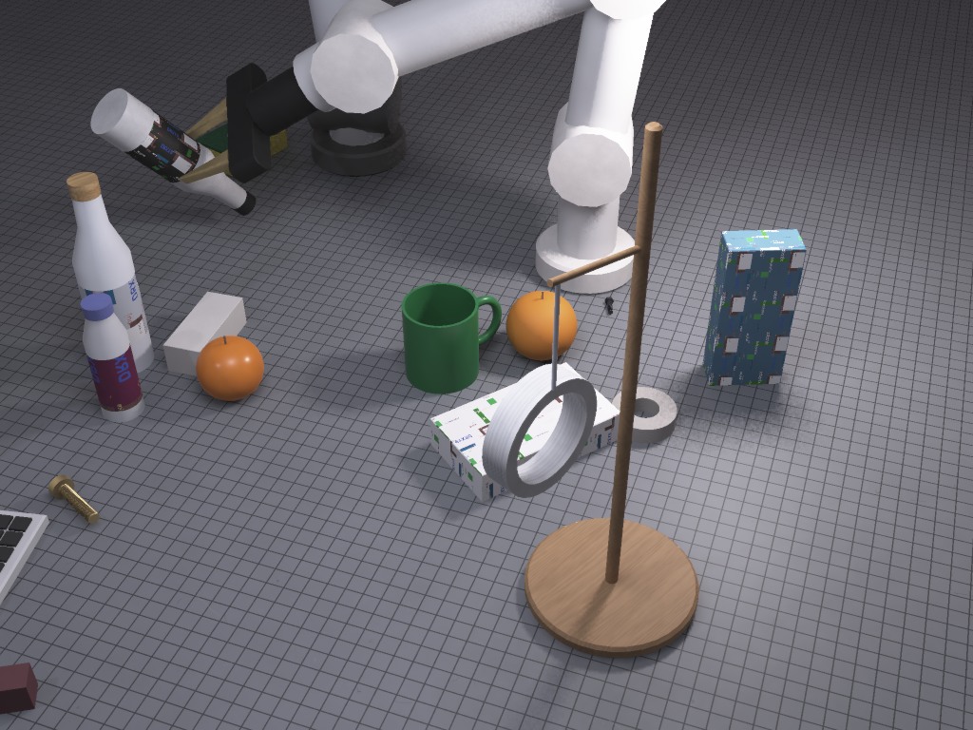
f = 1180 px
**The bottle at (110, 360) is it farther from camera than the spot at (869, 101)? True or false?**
False

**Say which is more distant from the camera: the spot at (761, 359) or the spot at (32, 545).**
The farther one is the spot at (761, 359).

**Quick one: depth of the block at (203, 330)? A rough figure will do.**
Around 131 cm.

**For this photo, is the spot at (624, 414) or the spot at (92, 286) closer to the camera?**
The spot at (624, 414) is nearer.

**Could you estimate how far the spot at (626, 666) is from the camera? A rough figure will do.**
Roughly 100 cm.

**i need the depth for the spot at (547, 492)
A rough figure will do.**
About 116 cm from the camera.

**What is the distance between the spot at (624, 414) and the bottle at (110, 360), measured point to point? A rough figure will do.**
Approximately 56 cm.

